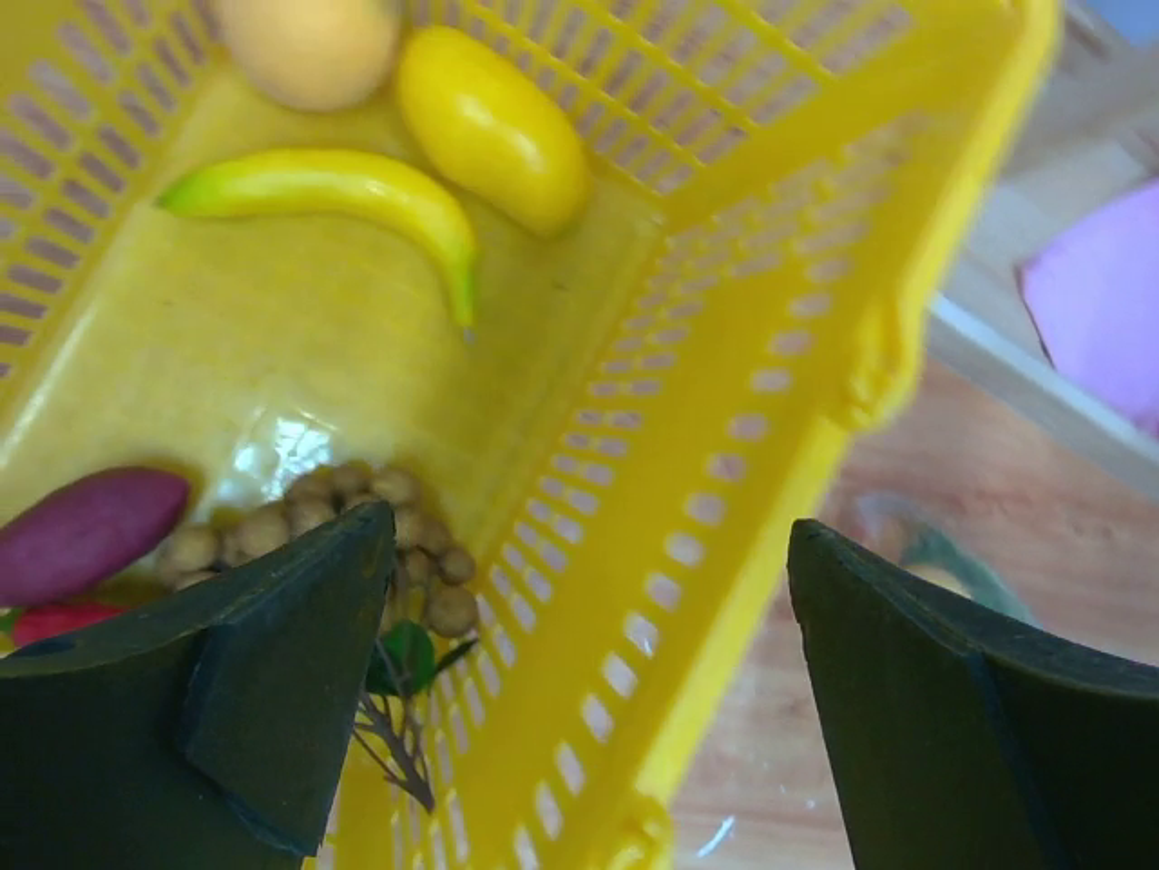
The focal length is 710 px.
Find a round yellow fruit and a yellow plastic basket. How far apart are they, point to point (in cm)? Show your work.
Round yellow fruit: pixel (316, 55), depth ≈ 32.2 cm
Yellow plastic basket: pixel (665, 385), depth ≈ 32.8 cm
Difference across the image ≈ 22.1 cm
Depth difference = 32.8 - 32.2 = 0.6 cm
Distance = √(difference across the image² + depth difference²) = √(22.1² + 0.6²) = 22.1 cm
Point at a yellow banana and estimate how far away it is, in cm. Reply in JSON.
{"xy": [375, 189], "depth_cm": 35.7}
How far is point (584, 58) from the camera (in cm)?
34.3
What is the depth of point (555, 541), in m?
0.346
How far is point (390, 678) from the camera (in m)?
0.341
